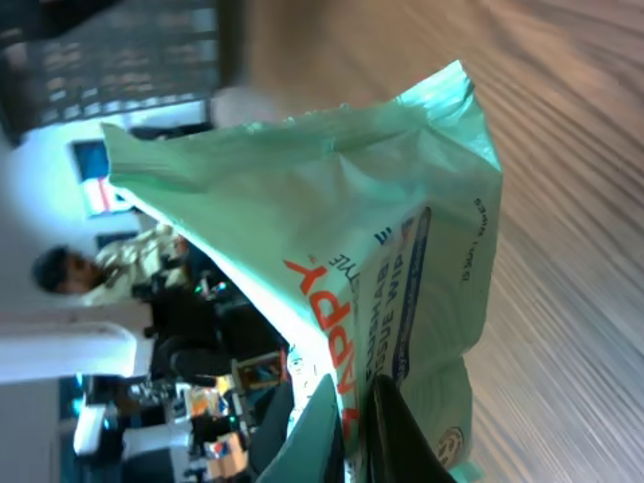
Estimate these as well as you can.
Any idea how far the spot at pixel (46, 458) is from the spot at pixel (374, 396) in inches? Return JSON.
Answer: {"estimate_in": 102.0}
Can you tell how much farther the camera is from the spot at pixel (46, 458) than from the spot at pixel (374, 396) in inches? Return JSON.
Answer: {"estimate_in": 79.9}
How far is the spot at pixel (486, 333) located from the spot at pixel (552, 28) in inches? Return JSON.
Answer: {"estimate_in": 5.5}
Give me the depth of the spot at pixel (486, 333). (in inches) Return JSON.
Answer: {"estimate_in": 8.4}
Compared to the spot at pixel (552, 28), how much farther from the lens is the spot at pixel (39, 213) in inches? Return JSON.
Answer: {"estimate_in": 76.5}
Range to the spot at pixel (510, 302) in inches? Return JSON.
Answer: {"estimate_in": 7.7}
